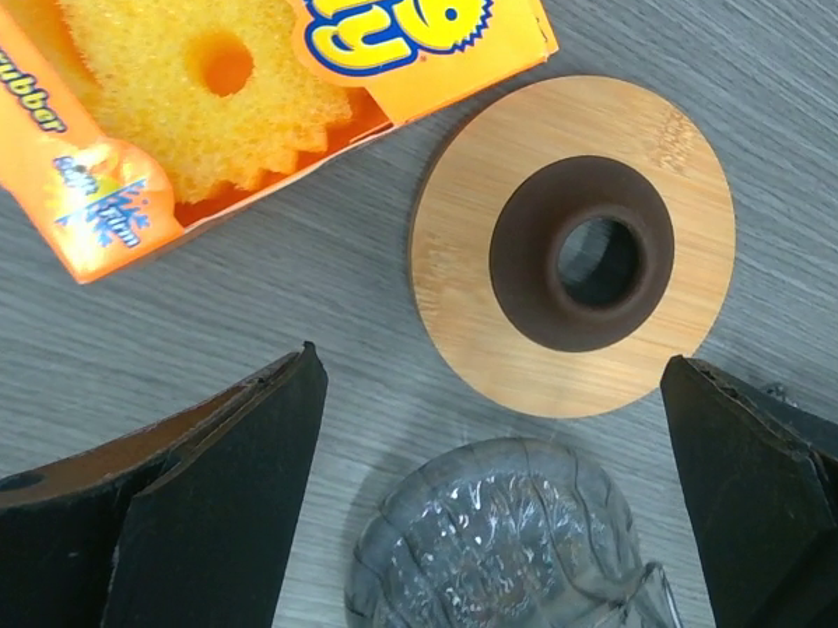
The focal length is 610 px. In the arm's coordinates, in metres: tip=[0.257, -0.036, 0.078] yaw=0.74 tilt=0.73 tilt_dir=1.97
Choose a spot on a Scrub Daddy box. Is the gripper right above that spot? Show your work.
Scrub Daddy box: pixel (153, 83)
Spot straight below the gripper: (450, 318)
Error right in the image ≈ -0.075 m
Error up in the image ≈ 0.067 m
Image right, in the arm's axes = (cos(yaw), sin(yaw)) = (cos(0.74), sin(0.74)) = (0.738, 0.674)
Image up, in the arm's axes = (-sin(yaw), cos(yaw)) = (-0.674, 0.738)
Move = error right × image right + error up × image up = -0.075 × (0.738, 0.674) + 0.067 × (-0.674, 0.738) = (-0.101, -0.001) m
Goal = tip + move = (0.257, -0.036) + (-0.101, -0.001) = (0.156, -0.037) m
Distance to move = √((-0.101)² + (-0.001)²) = 0.101 m
Lined up (within 0.02 m)? 0.101 ≥ 0.02, so no
